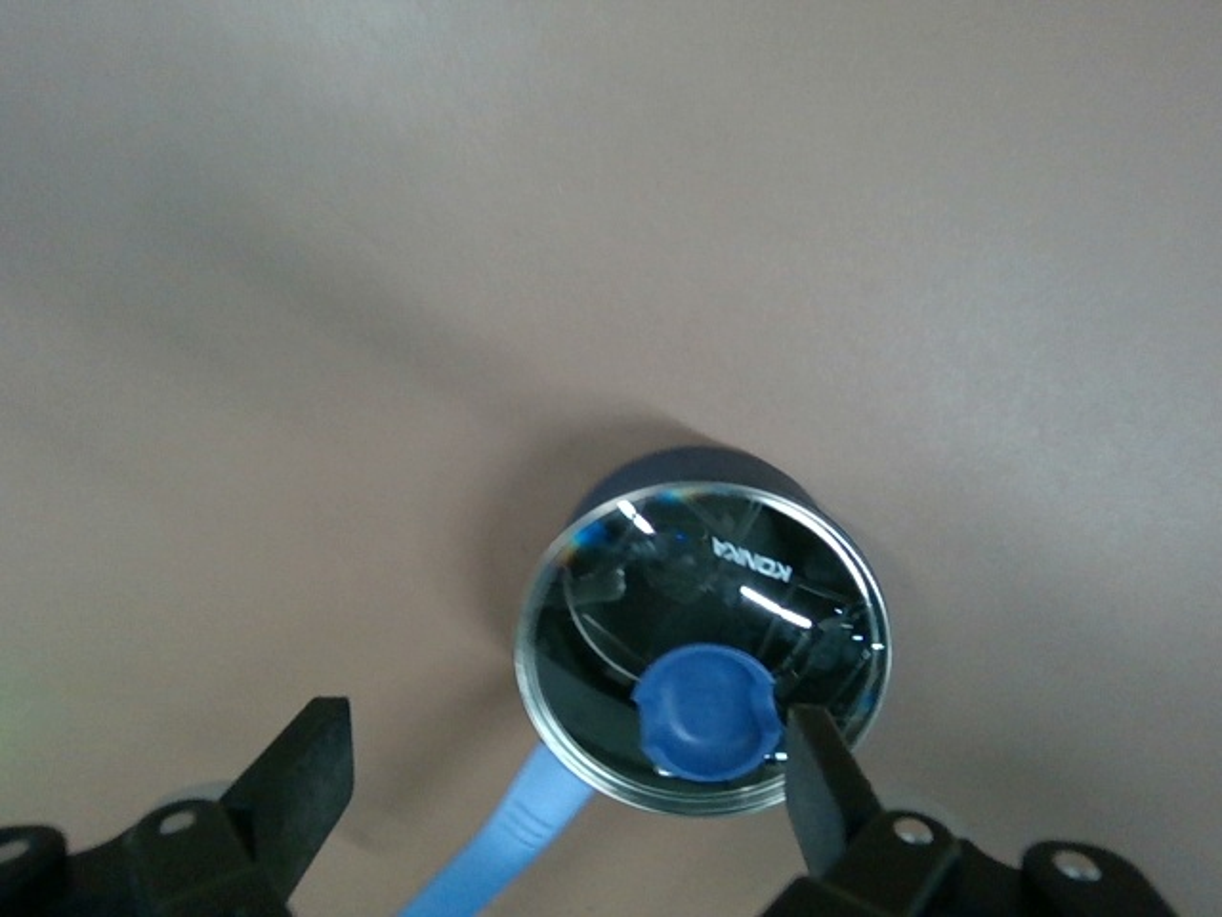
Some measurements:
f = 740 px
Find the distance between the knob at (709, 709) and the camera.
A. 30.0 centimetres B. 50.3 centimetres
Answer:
A
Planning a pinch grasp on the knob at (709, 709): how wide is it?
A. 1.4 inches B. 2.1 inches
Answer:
B
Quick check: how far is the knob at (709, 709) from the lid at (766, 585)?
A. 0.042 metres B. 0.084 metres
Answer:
B
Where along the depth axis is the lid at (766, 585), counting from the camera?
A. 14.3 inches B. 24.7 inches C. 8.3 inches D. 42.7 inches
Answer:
A
